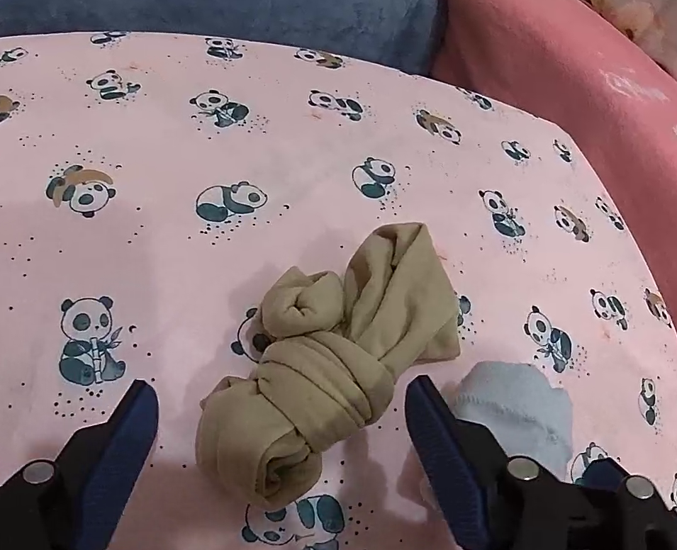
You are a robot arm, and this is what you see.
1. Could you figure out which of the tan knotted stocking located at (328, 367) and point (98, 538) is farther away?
The tan knotted stocking located at (328, 367).
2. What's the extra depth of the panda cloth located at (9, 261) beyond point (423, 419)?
3.5 centimeters.
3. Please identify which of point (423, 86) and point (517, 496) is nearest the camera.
Point (517, 496).
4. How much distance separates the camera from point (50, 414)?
11.9 centimeters.
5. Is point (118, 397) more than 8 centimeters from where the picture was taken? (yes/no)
Yes.
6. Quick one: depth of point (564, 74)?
46.7 centimeters.
